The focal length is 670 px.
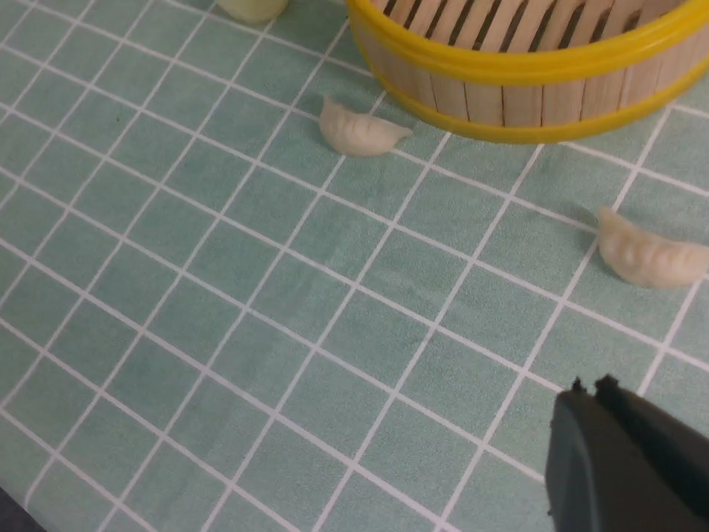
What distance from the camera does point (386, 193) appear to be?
38.0 cm

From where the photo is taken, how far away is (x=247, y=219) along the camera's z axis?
39.6cm

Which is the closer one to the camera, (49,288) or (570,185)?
(570,185)

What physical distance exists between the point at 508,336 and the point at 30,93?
1.244 ft

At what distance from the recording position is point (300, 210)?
0.389 meters

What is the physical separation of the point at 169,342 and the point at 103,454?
70mm

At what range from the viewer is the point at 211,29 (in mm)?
459

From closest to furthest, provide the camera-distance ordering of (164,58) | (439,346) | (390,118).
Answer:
(439,346), (390,118), (164,58)

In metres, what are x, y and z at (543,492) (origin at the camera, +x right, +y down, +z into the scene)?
(0.085, 0.102, 0.306)

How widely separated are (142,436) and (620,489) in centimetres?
32.2

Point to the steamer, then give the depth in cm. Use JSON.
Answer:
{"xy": [545, 89], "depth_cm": 32.4}

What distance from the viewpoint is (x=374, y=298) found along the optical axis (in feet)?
1.177

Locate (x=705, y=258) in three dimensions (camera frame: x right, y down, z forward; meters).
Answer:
(0.158, -0.003, 0.309)

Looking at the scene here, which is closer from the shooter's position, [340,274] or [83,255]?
[340,274]

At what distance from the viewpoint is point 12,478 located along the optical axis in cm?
37.1

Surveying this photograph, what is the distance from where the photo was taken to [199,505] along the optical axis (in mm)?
340

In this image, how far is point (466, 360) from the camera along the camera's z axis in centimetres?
33.5

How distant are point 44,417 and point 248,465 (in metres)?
0.131
